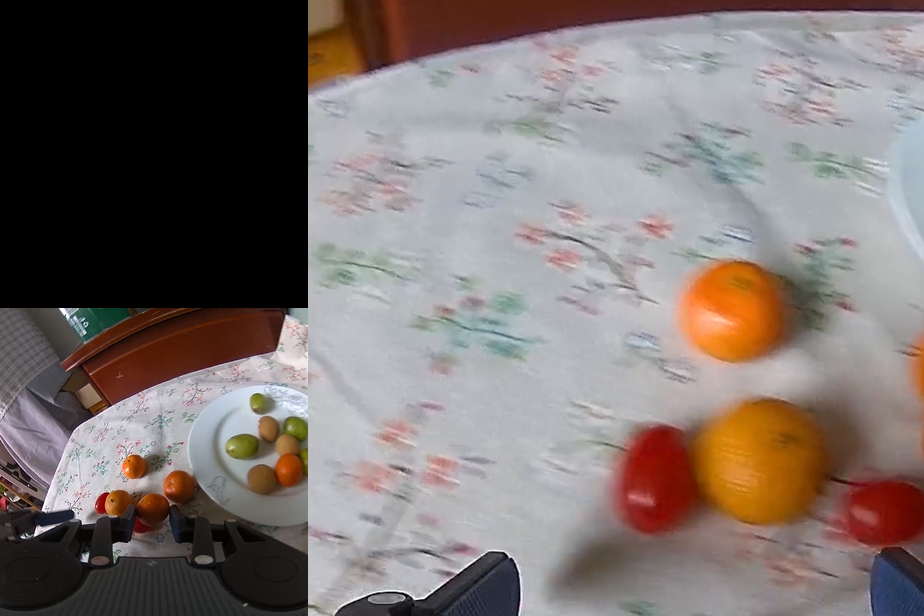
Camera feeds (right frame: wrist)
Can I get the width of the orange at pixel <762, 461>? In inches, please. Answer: About 1.4 inches.
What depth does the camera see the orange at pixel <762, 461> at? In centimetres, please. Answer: About 17.4 centimetres.
